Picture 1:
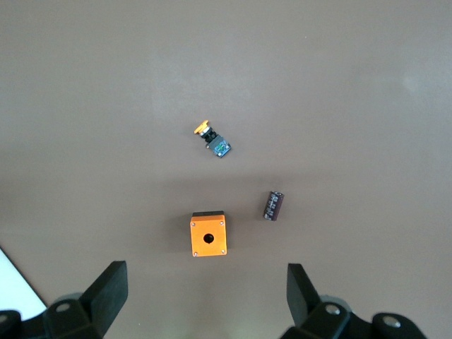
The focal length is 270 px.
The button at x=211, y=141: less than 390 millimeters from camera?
Nope
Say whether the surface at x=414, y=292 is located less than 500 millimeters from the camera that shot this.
Nope
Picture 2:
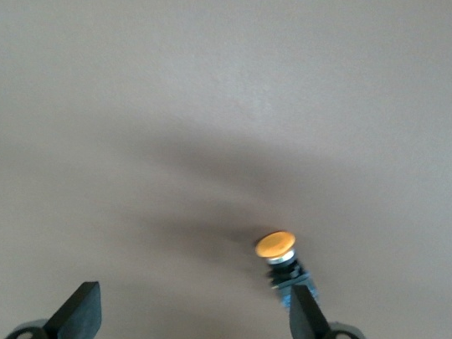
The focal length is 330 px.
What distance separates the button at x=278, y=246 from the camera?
323 millimeters
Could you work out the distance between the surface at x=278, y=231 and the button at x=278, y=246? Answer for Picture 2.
20 millimeters
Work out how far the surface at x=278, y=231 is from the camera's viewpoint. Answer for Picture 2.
339 millimeters
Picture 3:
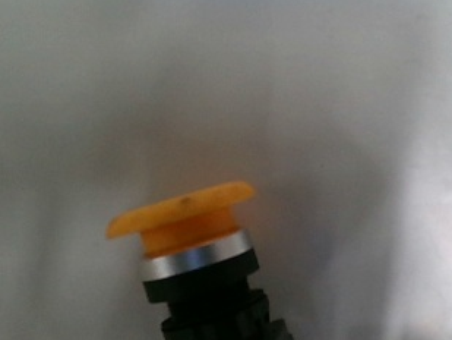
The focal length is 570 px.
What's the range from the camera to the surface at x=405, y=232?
158 millimeters
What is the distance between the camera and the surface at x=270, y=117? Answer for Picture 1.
595 millimeters
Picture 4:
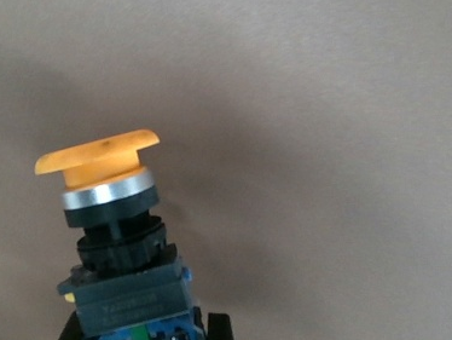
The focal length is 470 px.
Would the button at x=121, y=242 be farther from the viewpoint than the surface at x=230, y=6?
Nope
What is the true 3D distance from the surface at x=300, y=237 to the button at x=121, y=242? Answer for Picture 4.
92 millimeters
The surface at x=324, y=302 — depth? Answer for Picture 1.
113 millimeters
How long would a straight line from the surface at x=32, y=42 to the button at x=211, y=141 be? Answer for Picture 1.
411 millimeters
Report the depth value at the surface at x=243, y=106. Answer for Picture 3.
171 millimeters
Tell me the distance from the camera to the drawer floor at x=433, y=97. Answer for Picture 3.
159 millimeters
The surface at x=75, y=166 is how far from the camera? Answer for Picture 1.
592 millimeters
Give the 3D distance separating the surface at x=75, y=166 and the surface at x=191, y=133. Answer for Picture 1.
263 millimeters
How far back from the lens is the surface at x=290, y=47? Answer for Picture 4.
180 millimeters
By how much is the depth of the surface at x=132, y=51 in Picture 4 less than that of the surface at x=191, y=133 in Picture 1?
417 millimeters
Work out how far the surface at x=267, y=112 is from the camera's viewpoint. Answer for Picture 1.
593 millimeters
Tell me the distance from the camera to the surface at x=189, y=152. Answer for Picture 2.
328 millimeters
